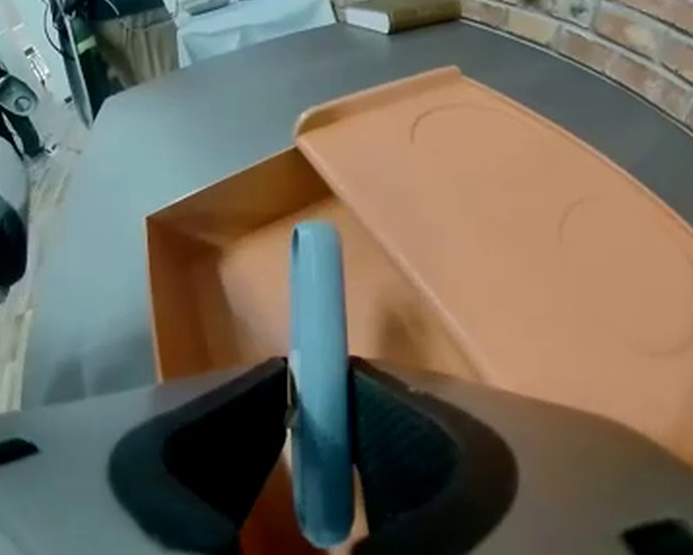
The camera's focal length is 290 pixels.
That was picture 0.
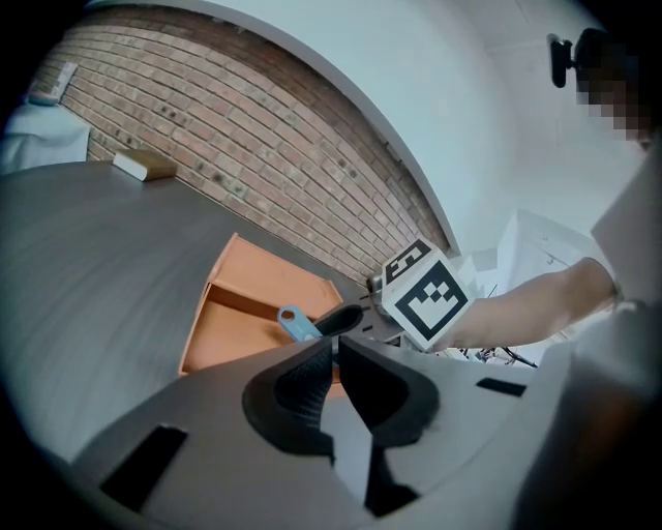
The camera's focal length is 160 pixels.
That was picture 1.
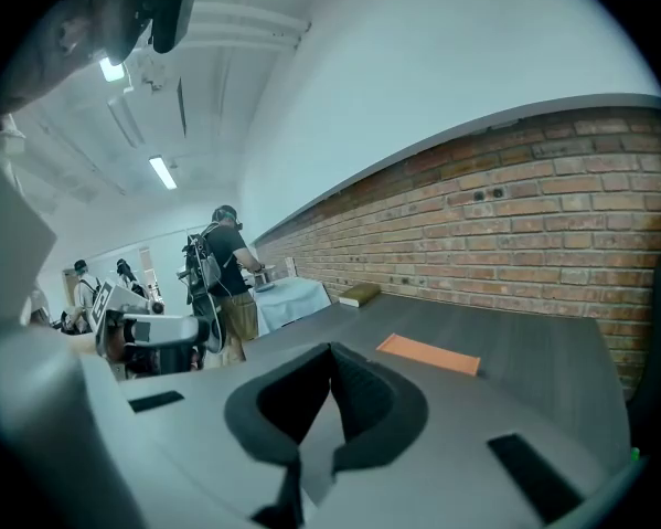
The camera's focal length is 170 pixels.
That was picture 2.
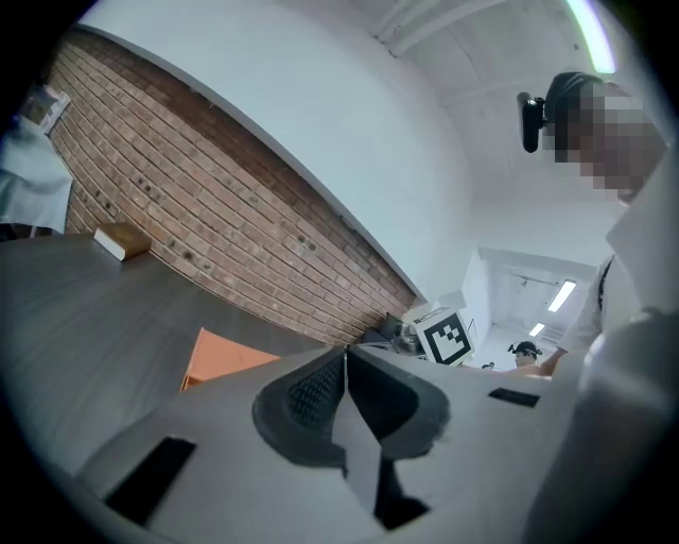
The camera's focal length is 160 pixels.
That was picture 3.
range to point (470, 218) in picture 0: 12.2 centimeters
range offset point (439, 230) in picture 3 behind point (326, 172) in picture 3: 50.7 centimeters
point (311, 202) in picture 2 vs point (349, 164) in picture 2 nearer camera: Point (349, 164) in picture 2
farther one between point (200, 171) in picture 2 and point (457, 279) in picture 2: Point (200, 171) in picture 2
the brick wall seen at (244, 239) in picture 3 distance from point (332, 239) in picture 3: 44.0 centimeters
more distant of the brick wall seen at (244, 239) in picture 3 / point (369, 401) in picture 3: The brick wall seen at (244, 239) in picture 3
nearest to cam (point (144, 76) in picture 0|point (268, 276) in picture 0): Point (268, 276) in picture 0
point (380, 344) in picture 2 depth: 54.0 centimeters
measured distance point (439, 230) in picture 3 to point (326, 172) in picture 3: 99.0 centimeters
